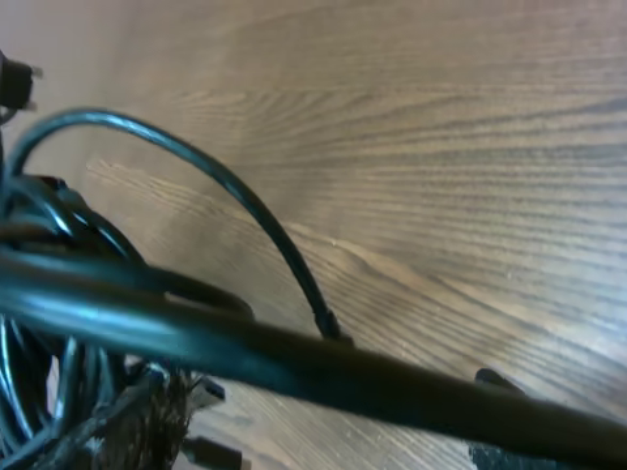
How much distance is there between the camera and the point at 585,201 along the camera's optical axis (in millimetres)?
212

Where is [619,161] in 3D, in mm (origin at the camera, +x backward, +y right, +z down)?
(-205, 155, -37)

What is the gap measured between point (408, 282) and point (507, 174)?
9.0 centimetres

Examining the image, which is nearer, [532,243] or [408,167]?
[532,243]

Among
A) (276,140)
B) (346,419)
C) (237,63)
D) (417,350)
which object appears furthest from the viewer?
(237,63)

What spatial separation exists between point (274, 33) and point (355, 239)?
0.899 ft

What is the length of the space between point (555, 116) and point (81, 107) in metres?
0.857

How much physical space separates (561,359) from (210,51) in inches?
20.96

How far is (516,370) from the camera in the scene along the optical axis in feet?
0.714

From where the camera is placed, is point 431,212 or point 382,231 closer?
point 431,212

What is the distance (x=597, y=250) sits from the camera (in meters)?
0.204

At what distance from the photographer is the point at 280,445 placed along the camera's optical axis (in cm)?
32.2

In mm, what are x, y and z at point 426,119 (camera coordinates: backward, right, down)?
(-293, 80, -81)

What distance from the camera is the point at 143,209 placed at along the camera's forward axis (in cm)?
59.3

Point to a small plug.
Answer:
(329, 325)

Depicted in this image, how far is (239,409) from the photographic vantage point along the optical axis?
0.363m

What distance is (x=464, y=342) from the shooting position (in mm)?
240

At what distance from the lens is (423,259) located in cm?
27.1
